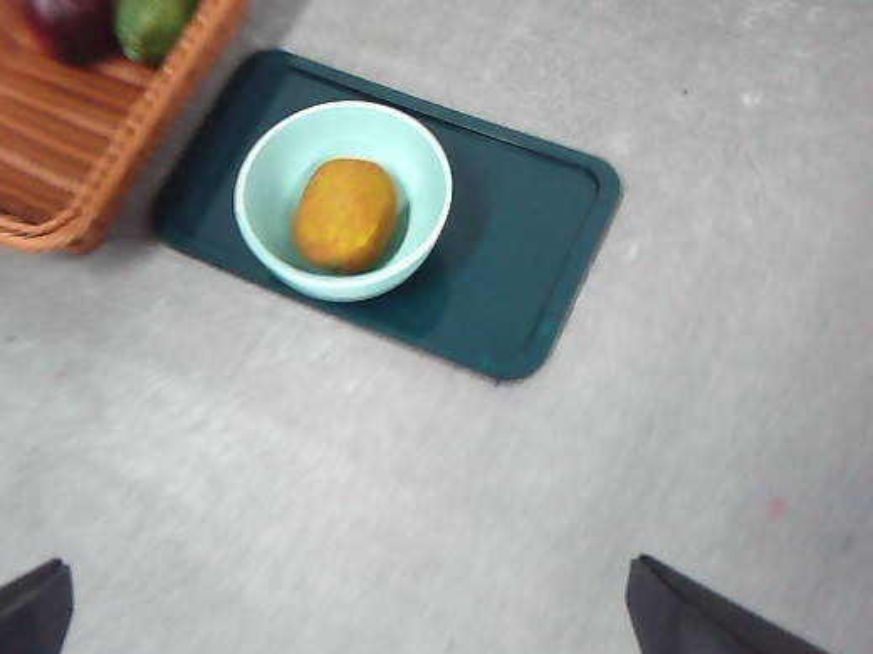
gripper opening for the mint-teal bowl near (356, 129): 12 cm
